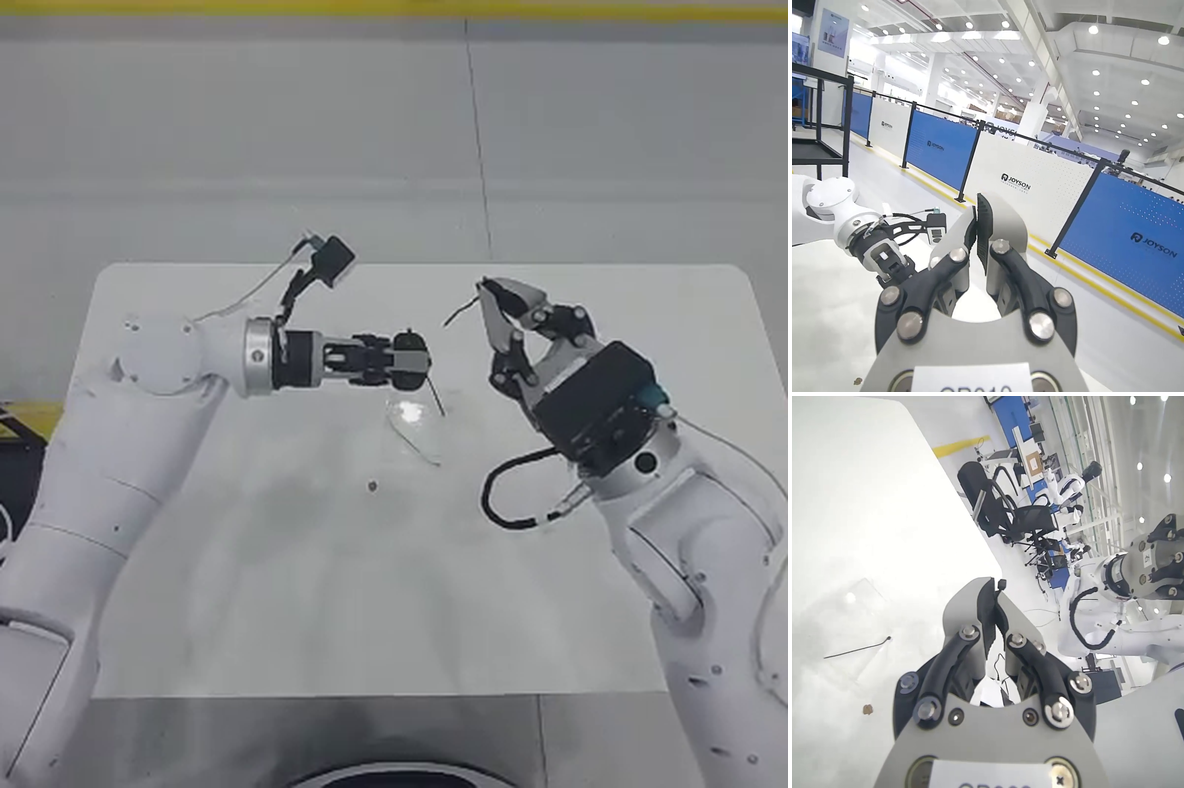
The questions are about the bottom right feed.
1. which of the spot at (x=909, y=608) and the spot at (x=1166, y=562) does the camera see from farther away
The spot at (x=909, y=608) lies farther out.
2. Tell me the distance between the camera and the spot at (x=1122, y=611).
Estimated at 0.251 m.
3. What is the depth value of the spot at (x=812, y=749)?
0.158 m or so.
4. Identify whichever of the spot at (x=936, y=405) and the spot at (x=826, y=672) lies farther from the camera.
Looks like the spot at (x=936, y=405).
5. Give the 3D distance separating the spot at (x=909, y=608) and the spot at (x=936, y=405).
They're about 3.167 m apart.
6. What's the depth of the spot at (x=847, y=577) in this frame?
0.234 m from the camera.
